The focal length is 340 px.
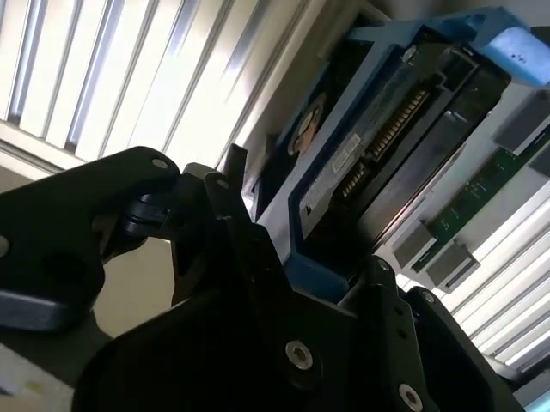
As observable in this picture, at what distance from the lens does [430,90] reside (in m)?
0.081

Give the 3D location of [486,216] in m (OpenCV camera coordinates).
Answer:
(0.165, 0.010, 0.261)

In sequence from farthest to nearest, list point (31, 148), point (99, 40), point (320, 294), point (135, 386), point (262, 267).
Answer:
point (31, 148) > point (99, 40) > point (320, 294) > point (262, 267) > point (135, 386)

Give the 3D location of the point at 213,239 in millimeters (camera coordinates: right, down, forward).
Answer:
(-17, 10, 96)

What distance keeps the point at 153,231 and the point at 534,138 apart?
0.229 meters

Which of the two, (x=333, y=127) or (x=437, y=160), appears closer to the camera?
(x=437, y=160)

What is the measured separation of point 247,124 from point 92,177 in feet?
0.530

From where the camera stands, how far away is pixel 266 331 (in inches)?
2.64

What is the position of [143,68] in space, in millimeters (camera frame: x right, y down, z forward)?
(-86, -90, 224)

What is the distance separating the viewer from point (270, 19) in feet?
0.678

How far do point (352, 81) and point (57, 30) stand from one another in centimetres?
20.0

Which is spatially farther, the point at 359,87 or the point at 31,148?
the point at 31,148

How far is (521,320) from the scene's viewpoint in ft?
1.055

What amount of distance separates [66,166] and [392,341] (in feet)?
0.879

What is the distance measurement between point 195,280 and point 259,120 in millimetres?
159

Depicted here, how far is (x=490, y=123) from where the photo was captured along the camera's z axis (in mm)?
227

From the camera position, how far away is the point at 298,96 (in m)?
0.225

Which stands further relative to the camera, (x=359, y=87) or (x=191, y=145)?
(x=191, y=145)

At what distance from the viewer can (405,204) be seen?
0.094 metres

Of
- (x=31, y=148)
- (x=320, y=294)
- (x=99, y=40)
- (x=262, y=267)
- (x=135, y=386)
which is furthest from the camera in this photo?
(x=31, y=148)

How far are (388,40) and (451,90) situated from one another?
1.65 inches

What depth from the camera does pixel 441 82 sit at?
0.080 metres

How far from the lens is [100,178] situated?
87mm
